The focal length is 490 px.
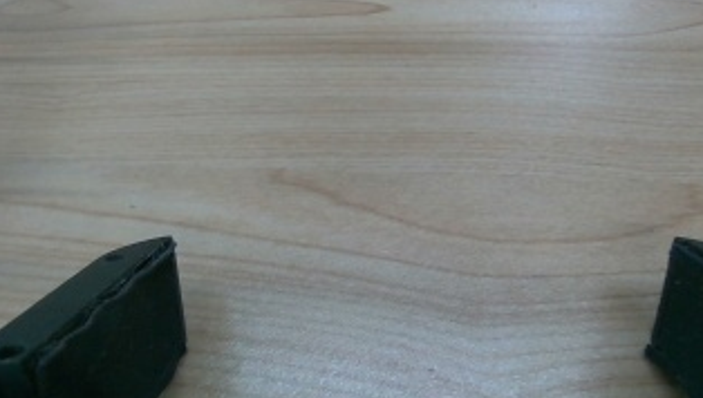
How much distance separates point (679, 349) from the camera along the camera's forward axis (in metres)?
0.075

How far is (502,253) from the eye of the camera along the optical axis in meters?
0.103

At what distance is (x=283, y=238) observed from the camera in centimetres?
10.7

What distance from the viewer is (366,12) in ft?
0.468

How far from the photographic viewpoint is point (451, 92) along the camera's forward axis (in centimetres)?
12.6

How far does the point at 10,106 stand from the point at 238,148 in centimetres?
6.4

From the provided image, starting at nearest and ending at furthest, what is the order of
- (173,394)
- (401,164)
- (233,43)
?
1. (173,394)
2. (401,164)
3. (233,43)

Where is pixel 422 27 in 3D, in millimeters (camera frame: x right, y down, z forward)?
(20, -48, 138)

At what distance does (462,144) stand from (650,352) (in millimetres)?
60

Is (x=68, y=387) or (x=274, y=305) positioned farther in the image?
(x=274, y=305)

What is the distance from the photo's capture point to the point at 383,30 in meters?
0.139

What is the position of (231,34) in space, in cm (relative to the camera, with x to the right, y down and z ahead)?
(-3.3, -4.6, 14.1)

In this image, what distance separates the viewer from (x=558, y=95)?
0.125 m

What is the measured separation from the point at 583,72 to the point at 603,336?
7.1 cm

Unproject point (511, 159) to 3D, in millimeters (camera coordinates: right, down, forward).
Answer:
(38, -9, 115)

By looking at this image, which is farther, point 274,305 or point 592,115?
point 592,115

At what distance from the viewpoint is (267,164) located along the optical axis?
0.386ft

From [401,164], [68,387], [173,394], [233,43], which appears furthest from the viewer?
[233,43]

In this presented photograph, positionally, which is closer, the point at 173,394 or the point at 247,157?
the point at 173,394

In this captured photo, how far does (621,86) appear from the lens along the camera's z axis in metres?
0.125

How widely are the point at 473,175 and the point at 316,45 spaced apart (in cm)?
5.8

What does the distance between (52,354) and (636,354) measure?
0.097 metres
